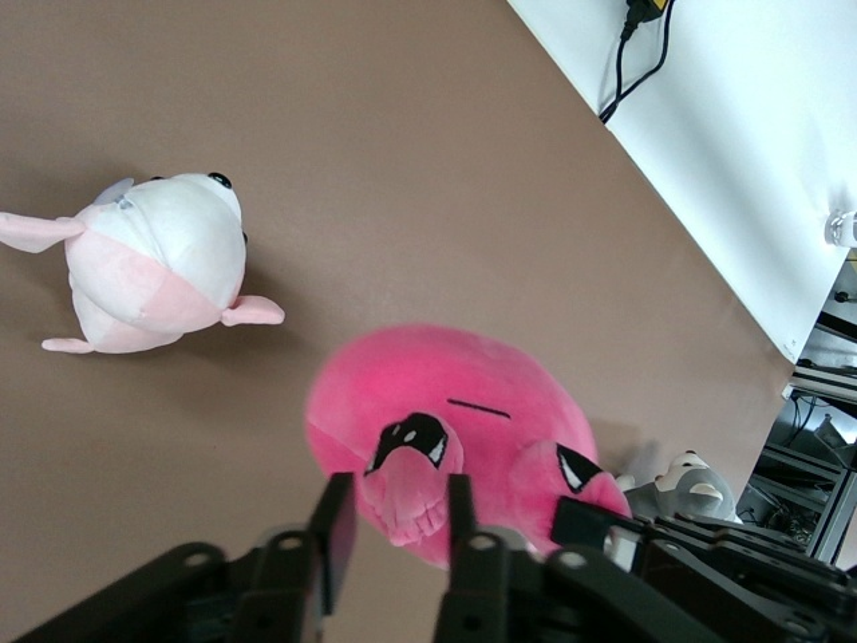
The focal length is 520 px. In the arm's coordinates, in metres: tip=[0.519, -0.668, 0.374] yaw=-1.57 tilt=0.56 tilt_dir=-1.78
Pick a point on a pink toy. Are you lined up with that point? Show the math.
Pink toy: pixel (415, 405)
Going straight down, the gripper lands at: (209, 330)
Error right in the picture ≈ 0.060 m
Error up in the picture ≈ -0.002 m
Picture right, in the arm's axes = (cos(yaw), sin(yaw)) = (cos(-1.57), sin(-1.57)) = (0.001, -1.000)
Picture up, in the arm's axes = (-sin(yaw), cos(yaw)) = (1.000, 0.001)
Move = error right * picture right + error up * picture up = 0.060 * (0.001, -1.000) + (-0.002) * (1.000, 0.001) = (-0.002, -0.060) m
New position = tip + move = (0.519, -0.668) + (-0.002, -0.060) = (0.517, -0.728) m
Length of the move = sqrt((-0.002)^2 + (-0.060)^2) = 0.060 m
Lined up (within 0.02 m)? 0.060 >= 0.02, so no
